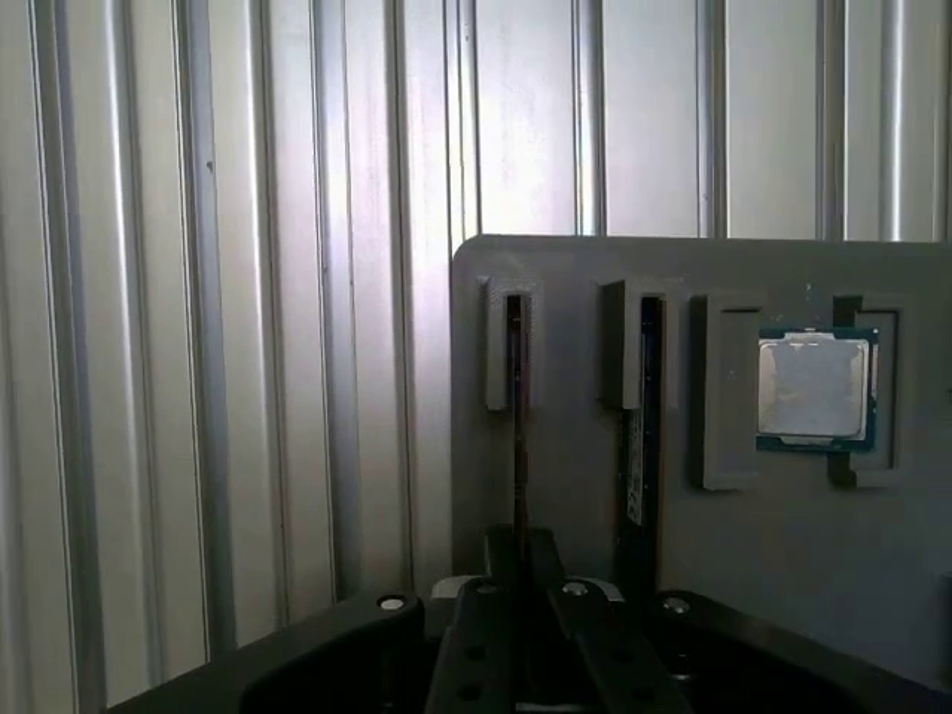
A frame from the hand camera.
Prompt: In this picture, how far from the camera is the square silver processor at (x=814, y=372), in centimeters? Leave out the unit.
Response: 17.0

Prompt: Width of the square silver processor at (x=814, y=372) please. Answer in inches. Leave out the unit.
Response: 1.2

